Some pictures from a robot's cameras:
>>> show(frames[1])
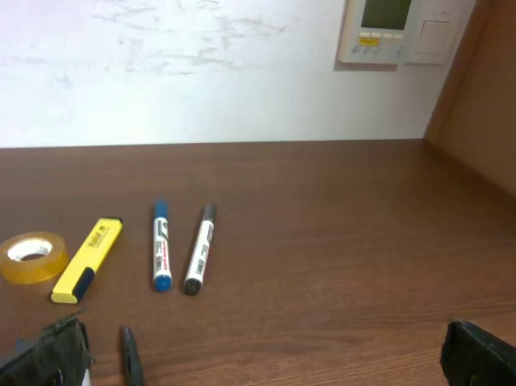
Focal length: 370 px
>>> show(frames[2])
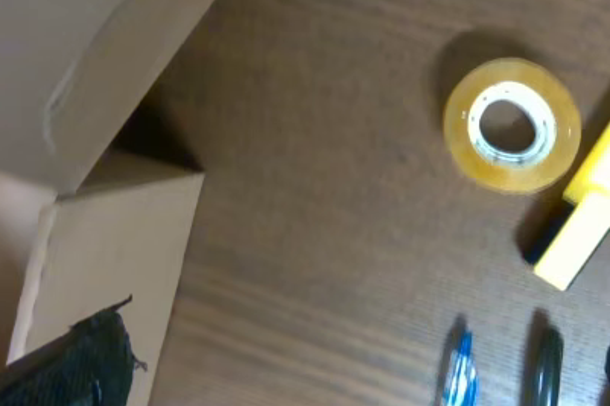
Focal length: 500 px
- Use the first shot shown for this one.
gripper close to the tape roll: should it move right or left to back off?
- right
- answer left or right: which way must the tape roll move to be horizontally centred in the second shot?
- left
